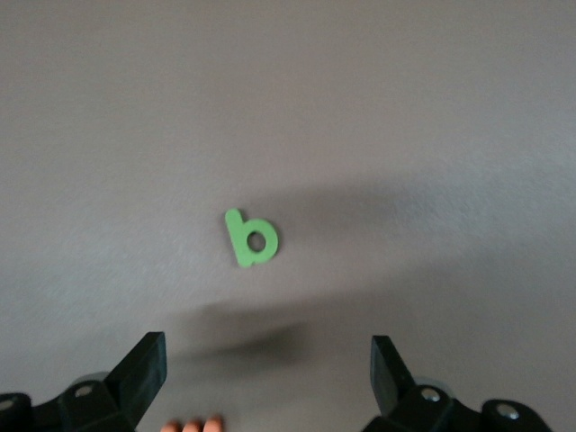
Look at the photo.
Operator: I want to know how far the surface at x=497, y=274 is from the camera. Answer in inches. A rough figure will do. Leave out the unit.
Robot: 8
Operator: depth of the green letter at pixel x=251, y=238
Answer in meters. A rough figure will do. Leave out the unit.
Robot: 0.20
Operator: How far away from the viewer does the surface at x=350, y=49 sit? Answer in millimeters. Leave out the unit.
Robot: 211
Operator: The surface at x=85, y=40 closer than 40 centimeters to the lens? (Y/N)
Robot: Y
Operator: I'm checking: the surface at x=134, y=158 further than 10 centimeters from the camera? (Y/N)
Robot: Y
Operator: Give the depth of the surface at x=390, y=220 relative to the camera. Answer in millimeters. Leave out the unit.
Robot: 206
